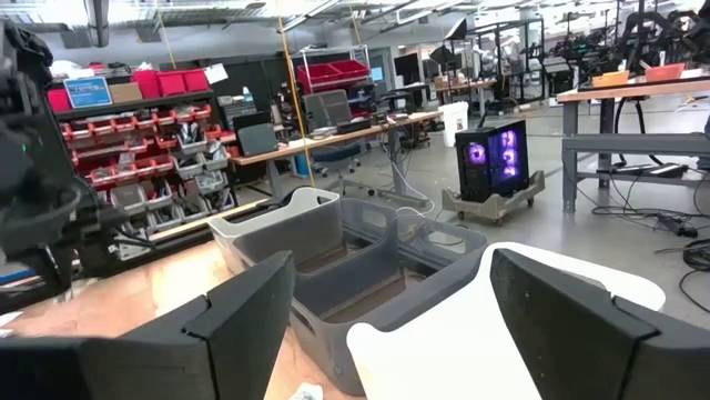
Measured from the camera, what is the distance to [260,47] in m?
4.219

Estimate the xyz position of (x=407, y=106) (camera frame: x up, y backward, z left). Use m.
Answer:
(0.975, -3.669, -0.535)

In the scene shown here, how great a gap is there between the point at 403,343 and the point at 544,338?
0.578 ft

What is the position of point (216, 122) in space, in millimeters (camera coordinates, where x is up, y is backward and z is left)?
(431, -1960, 757)

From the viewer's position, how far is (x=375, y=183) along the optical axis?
324.4 cm

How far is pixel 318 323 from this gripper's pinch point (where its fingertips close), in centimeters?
19.8

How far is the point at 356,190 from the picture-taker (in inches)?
126.82

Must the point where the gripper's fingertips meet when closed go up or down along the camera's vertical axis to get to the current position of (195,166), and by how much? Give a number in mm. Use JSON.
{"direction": "up", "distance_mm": 210}

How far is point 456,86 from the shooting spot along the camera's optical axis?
4.437m

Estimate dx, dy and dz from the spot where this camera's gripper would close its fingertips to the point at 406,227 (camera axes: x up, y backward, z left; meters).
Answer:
(-0.015, -0.366, -0.057)

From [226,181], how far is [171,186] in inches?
11.60

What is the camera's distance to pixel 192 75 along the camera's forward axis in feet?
6.326

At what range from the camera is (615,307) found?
0.067 metres

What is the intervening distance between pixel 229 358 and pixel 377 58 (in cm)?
474.8

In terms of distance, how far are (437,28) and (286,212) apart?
4629 millimetres

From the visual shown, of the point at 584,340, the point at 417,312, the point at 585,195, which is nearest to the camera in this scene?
the point at 584,340

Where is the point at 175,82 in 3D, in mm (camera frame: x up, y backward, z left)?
(627, -1883, 947)

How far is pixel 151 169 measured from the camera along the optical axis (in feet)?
6.156

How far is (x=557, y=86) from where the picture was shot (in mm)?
4177

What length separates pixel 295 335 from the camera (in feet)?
1.271

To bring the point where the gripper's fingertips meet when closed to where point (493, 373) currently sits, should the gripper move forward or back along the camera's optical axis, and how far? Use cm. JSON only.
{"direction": "forward", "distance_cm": 12.1}

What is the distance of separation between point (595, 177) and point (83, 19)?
4.446 metres

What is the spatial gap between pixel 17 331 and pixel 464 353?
0.623m

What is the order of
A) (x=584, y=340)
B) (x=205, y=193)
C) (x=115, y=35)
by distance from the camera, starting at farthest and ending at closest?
(x=115, y=35) > (x=205, y=193) > (x=584, y=340)

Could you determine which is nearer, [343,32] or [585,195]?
[585,195]

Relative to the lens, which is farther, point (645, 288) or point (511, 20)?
point (511, 20)

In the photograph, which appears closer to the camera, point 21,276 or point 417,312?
point 417,312
